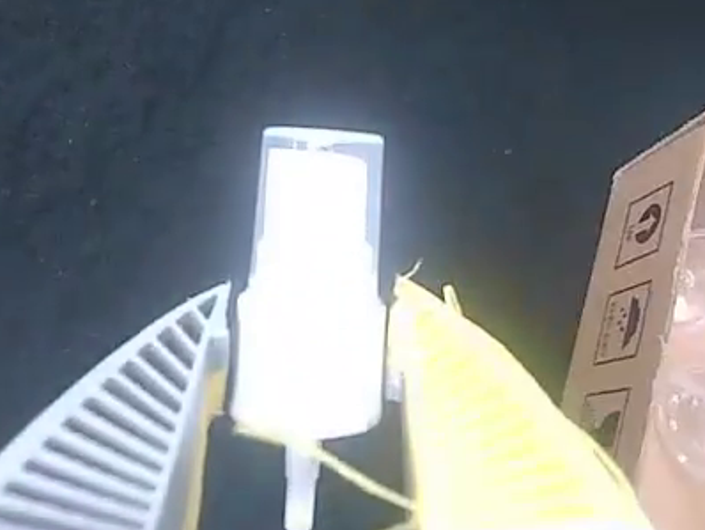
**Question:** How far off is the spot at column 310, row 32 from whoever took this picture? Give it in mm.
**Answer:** Approximately 262 mm.

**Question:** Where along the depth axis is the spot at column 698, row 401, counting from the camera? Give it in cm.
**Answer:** Approximately 26.5 cm.

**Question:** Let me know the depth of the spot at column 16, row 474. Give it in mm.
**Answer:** Approximately 89 mm.

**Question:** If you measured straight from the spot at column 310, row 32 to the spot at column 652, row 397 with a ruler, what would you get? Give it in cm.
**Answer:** Approximately 15.2 cm.

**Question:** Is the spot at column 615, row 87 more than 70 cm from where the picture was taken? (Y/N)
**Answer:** N.

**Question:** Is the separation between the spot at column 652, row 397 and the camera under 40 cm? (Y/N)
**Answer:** Y.

